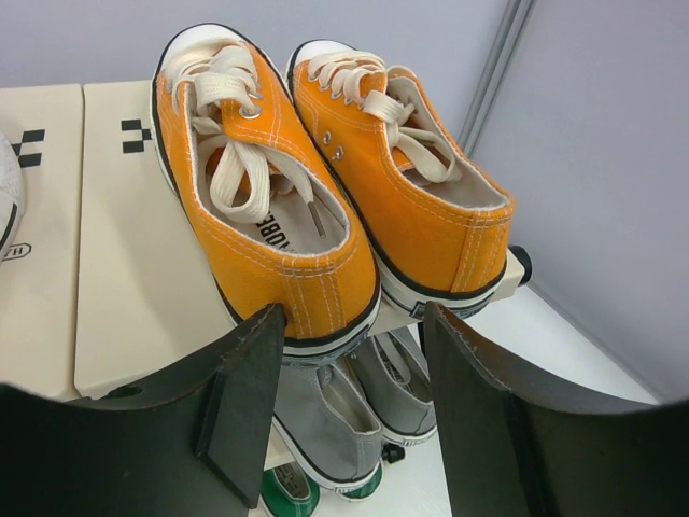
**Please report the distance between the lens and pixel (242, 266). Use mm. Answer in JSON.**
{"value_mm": 145}

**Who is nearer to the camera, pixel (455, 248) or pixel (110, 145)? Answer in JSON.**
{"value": "pixel (455, 248)"}

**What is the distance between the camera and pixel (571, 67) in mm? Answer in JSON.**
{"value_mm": 644}

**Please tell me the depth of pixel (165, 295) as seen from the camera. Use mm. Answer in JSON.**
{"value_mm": 204}

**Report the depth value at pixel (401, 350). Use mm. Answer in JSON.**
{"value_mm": 351}

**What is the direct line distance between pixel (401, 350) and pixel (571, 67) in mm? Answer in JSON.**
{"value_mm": 561}

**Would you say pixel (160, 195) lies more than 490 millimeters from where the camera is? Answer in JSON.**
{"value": false}

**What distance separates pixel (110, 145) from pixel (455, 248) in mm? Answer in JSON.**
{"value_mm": 230}

